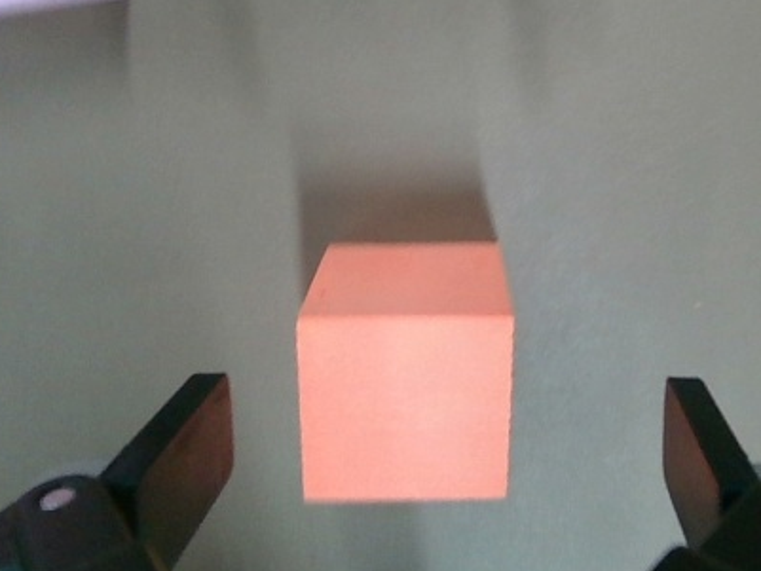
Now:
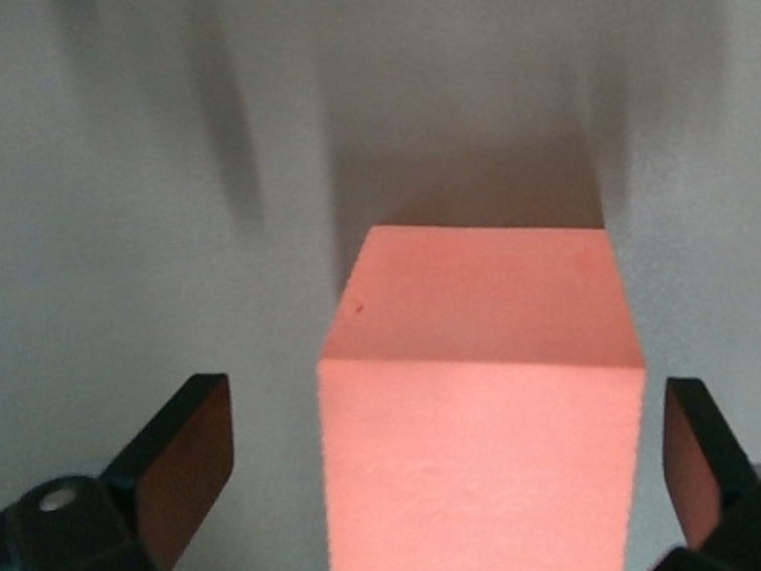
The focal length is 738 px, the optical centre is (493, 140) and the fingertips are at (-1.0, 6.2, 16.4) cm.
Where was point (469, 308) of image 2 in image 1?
[398, 290]
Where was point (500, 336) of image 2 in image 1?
[419, 304]
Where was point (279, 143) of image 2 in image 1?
[261, 188]
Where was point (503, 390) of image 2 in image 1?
[421, 337]
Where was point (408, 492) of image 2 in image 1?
[356, 417]
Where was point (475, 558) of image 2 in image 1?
[404, 465]
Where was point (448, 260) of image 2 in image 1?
[384, 264]
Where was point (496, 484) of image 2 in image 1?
[417, 407]
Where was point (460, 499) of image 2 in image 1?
[393, 420]
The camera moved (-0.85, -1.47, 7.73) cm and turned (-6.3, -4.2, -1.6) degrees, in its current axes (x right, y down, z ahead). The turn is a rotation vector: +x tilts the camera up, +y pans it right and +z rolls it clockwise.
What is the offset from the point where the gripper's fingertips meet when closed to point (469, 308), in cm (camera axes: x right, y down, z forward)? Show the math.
Match in image 1: (398, 290)
Lens distortion: small
Corrected for the turn = (398, 290) rotated by (6.3, 4.2, 1.6) degrees = (451, 204)
Disparity in y = 204 − 308 = -104 px
Pixels from centre = 204 − 140 = 64 px
Depth = (focal length × move down − pixels from centre × move ahead) ÷ disparity = (738 × (-1.47) − 64 × 7.73) ÷ (-104) = (-1084.86 − 494.72) ÷ (-104) = -1579.58 ÷ (-104) = 15.2 cm
Right of the camera = (x − centre x) × depth ÷ focal length = (469 − 493) × 15.2 ÷ 738 = -0.5 cm
Down from the camera = (y − centre y) × depth ÷ focal length = (308 − 140) × 15.2 ÷ 738 = 3.5 cm
Offset = (right, down, depth) − fingertips = (-0.5, 3.5, 15.2) − (-1.0, 6.2, 16.4) = (0.5, -2.7, -1.2) cm
Between the fingers? no
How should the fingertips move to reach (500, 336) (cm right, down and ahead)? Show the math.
Match in image 1: (419, 304)
Lens distortion: small
Corrected for the turn = (419, 304) rotated by (6.3, 4.2, 1.6) degrees = (471, 219)
Disparity in y = 219 − 336 = -117 px
Pixels from centre = 219 − 140 = 79 px
Depth = (focal length × move down − pixels from centre × move ahead) ÷ disparity = (738 × (-1.47) − 79 × 7.73) ÷ (-117) = (-1084.86 − 610.67) ÷ (-117) = -1695.53 ÷ (-117) = 14.5 cm
Right of the camera = (x − centre x) × depth ÷ focal length = (500 − 493) × 14.5 ÷ 738 = 0.1 cm
Down from the camera = (y − centre y) × depth ÷ focal length = (336 − 140) × 14.5 ÷ 738 = 3.9 cm
Offset = (right, down, depth) − fingertips = (0.1, 3.9, 14.5) − (-1.0, 6.2, 16.4) = (1.1, -2.3, -1.9) cm
Between the fingers? no
